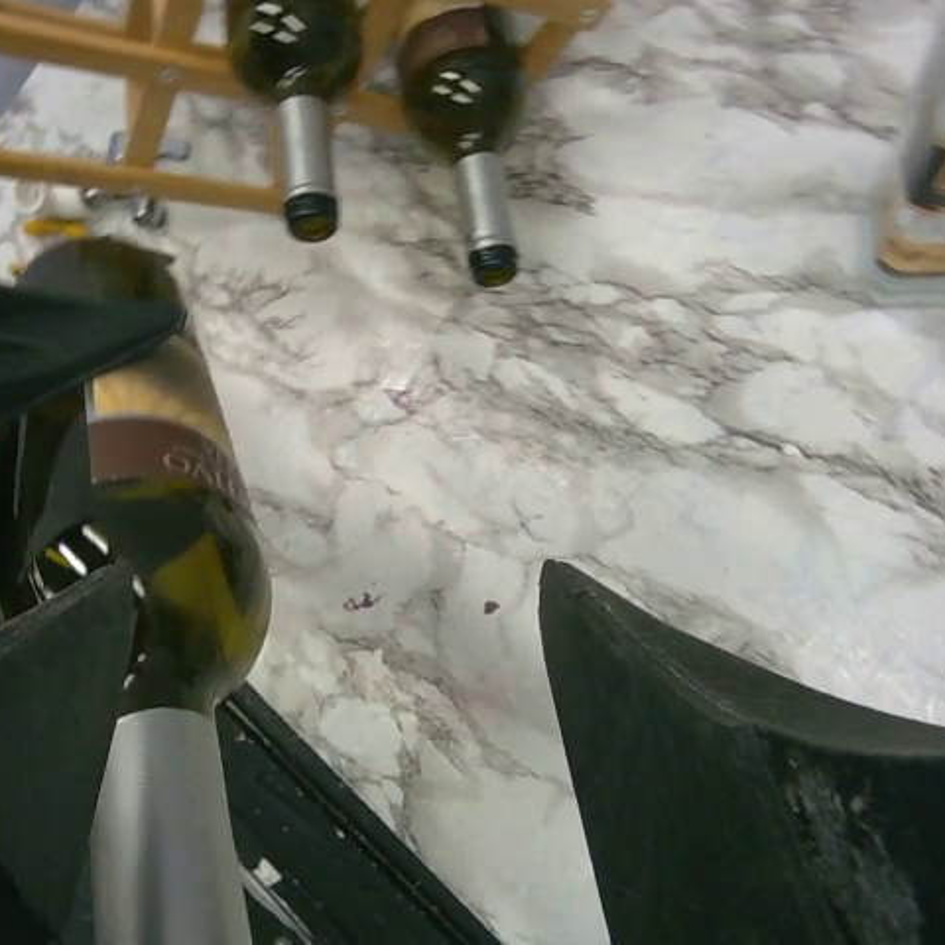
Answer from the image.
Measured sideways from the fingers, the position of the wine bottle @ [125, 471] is 53 mm to the left.
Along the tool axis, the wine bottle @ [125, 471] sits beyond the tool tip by 44 mm.
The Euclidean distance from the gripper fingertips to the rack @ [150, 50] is 389 mm.
